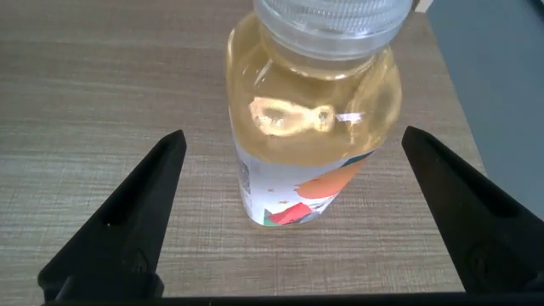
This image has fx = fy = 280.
- the spot at pixel (171, 280) or the spot at pixel (80, 269) farther away: the spot at pixel (171, 280)
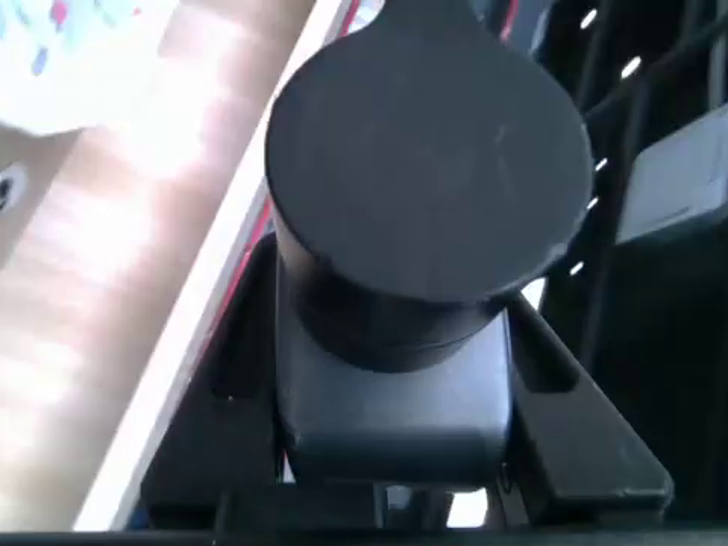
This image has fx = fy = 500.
- the spot at pixel (103, 214) or the spot at pixel (281, 38) farther away: the spot at pixel (281, 38)
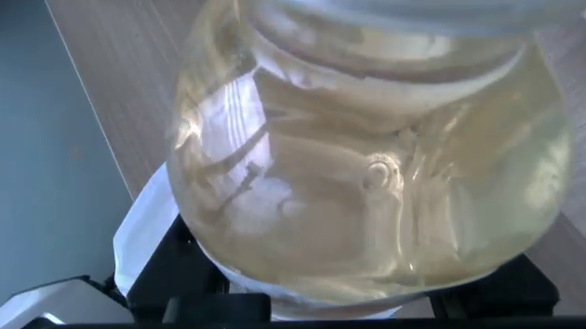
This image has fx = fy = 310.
- the spot at pixel (23, 101) or the spot at pixel (120, 154) farther away: the spot at pixel (23, 101)
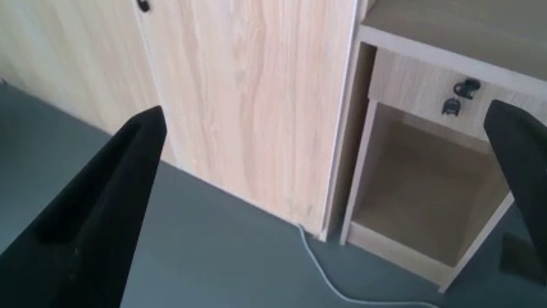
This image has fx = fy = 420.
- the spot at pixel (247, 111) or the spot at pixel (35, 22) farther away: the spot at pixel (35, 22)
